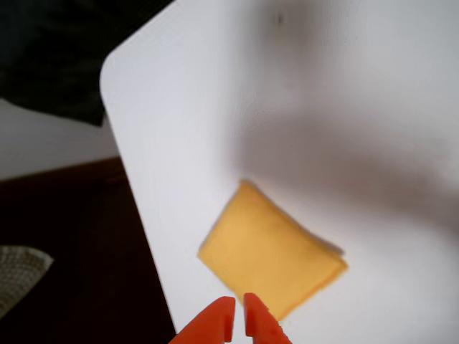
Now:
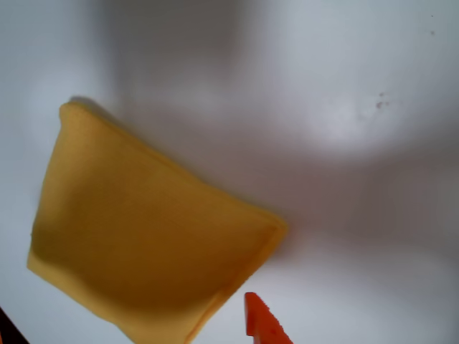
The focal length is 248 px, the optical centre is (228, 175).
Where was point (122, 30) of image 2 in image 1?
[262, 133]
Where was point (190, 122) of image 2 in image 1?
[289, 183]
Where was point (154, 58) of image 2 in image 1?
[276, 148]
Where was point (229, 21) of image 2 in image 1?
[320, 135]
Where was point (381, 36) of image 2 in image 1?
[413, 153]
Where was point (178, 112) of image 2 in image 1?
[283, 176]
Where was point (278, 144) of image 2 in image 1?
[343, 204]
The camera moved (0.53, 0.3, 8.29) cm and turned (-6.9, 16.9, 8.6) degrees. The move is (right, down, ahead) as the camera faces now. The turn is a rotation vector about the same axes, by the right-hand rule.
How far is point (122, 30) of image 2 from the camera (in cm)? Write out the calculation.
Match in image 1: (262, 133)
Lens distortion: small
With the camera's turn undone = (262, 133) rotated by (6.9, -16.9, -8.6) degrees = (179, 102)
Disparity in y = 102 − 30 = 72 px
Pixels from centre = 102 − 175 = -73 px
Depth = (focal length × move down − pixels from centre × move ahead) / disparity = (248 × 0.3 − (-73) × 8.29) / 72 = (74.4 − (-605.17)) / 72 = 679.57 / 72 = 9.4 cm
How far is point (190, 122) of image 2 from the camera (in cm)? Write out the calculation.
Match in image 1: (289, 183)
Lens distortion: small
With the camera's turn undone = (289, 183) rotated by (6.9, -16.9, -8.6) degrees = (213, 150)
Disparity in y = 150 − 122 = 28 px
Pixels from centre = 150 − 175 = -25 px
Depth = (focal length × move down − pixels from centre × move ahead) / disparity = (248 × 0.3 − (-25) × 8.29) / 28 = (74.4 − (-207.25)) / 28 = 281.65 / 28 = 10.1 cm
